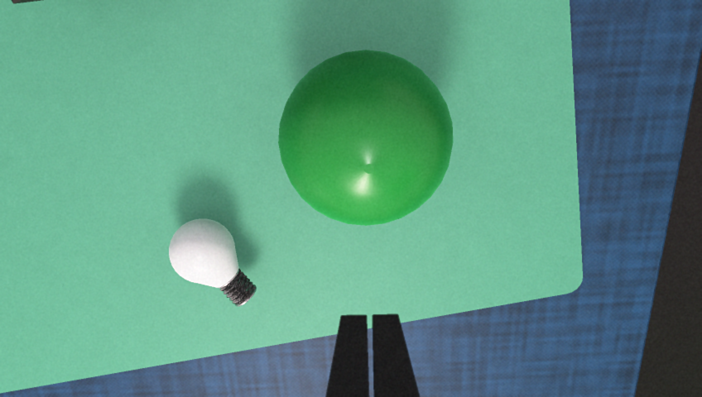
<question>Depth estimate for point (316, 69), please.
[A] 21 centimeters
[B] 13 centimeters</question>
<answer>[A] 21 centimeters</answer>
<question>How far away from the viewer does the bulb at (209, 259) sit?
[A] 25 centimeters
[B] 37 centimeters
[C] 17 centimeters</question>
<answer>[A] 25 centimeters</answer>
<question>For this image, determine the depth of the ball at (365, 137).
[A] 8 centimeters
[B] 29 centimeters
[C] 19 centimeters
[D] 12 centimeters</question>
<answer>[C] 19 centimeters</answer>
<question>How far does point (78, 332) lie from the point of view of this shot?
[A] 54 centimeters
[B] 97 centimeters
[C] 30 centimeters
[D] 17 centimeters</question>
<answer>[C] 30 centimeters</answer>
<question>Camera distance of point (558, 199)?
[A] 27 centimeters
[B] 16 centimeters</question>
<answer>[A] 27 centimeters</answer>
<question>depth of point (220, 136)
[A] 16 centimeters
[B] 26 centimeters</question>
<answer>[B] 26 centimeters</answer>
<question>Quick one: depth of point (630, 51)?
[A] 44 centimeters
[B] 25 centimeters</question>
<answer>[B] 25 centimeters</answer>
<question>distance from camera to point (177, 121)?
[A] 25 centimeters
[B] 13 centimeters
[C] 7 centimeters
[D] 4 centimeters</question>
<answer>[A] 25 centimeters</answer>
